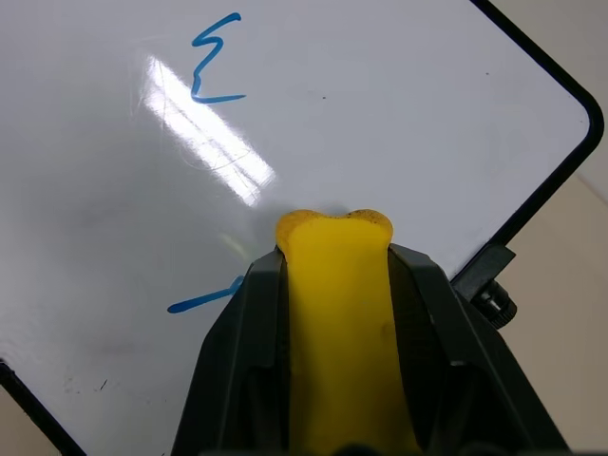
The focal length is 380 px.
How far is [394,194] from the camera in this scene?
11.7cm

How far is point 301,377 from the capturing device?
82mm

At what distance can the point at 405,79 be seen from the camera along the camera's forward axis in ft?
0.401

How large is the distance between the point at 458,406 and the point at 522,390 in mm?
11

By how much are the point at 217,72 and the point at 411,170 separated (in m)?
0.070

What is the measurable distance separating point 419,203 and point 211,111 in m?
0.071

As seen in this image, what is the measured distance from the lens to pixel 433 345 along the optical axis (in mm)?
67

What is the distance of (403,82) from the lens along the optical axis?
12.2 cm

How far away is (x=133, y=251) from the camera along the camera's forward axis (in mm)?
108

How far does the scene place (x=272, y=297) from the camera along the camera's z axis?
0.076 m

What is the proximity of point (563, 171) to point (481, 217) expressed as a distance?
0.104ft

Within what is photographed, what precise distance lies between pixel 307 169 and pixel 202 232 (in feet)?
0.122

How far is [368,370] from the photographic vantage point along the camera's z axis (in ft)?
0.273

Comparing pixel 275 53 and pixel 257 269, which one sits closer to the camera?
pixel 257 269

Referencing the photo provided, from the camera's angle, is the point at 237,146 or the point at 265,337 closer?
the point at 265,337

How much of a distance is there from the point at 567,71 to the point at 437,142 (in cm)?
5.1

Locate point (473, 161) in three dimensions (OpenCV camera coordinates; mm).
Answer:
(55, -21, 118)

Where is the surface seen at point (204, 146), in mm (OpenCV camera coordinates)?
(-29, -25, 117)

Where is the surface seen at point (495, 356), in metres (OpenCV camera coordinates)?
(0.033, 0.022, 0.062)

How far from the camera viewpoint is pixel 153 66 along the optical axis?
0.119 meters

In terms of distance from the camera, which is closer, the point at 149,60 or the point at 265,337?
the point at 265,337
